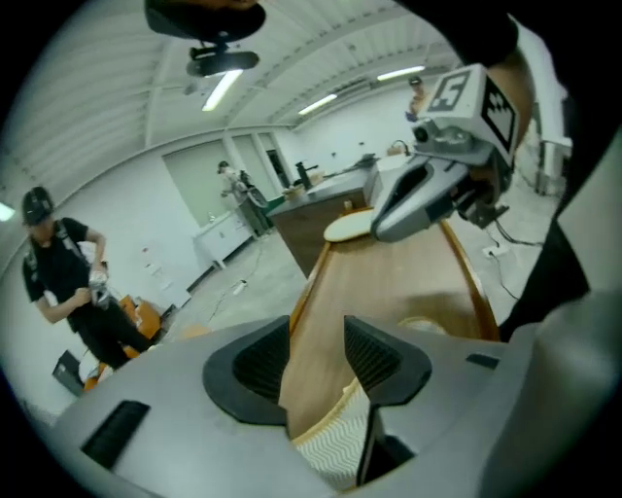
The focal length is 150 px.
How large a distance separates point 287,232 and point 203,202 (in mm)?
2878

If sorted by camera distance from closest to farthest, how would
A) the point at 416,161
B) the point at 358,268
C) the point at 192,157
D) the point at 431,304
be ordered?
the point at 416,161, the point at 431,304, the point at 358,268, the point at 192,157

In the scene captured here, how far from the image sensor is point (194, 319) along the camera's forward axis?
4.755 feet

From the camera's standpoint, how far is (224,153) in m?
2.830

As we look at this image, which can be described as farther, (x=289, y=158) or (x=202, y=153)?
(x=289, y=158)

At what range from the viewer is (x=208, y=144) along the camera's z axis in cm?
246.3

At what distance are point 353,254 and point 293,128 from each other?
6013mm

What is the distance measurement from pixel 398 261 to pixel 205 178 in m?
3.643

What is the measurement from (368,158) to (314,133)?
5.023 m

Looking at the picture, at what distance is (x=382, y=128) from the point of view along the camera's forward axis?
3641mm

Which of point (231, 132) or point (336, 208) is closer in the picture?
point (336, 208)

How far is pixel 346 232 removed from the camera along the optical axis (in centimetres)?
35.8

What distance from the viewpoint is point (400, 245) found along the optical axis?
0.982ft

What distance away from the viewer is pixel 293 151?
4.605 m

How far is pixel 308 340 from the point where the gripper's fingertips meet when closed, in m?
0.128

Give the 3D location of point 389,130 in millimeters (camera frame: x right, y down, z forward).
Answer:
(2305, -3647, 3600)

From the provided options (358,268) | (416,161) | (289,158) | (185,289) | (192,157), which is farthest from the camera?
(289,158)

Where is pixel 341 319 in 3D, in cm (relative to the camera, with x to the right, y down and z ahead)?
(4.1, 11.4, 21.5)

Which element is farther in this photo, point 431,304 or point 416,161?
point 431,304

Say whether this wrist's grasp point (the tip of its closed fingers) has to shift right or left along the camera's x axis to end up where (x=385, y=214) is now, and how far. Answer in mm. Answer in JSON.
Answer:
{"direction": "right", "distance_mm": 65}

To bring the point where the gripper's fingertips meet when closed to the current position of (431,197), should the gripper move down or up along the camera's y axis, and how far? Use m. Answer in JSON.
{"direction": "up", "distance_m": 0.094}

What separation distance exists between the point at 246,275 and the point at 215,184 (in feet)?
7.524

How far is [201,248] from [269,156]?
11.197 feet

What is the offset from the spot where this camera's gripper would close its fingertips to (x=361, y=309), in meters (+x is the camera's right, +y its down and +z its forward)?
(0.065, 0.047, 0.109)

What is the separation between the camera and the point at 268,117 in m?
3.321

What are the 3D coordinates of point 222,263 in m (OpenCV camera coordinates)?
(-1.680, 0.288, 2.378)

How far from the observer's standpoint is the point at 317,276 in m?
0.304
